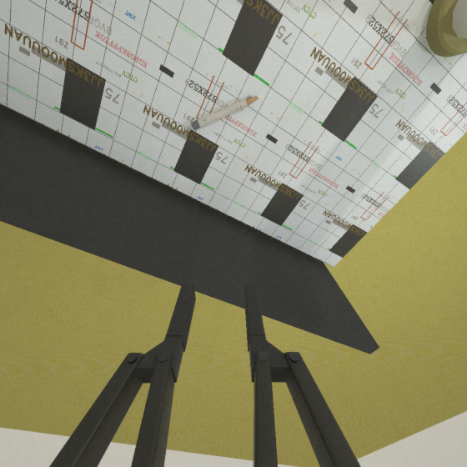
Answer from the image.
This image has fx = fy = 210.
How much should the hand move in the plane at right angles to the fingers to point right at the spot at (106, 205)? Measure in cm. Left by 15cm / up by 1cm.
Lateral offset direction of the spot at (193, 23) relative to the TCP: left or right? Left.
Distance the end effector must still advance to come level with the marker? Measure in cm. Approximately 24cm.
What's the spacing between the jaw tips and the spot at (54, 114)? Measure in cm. Approximately 37cm.
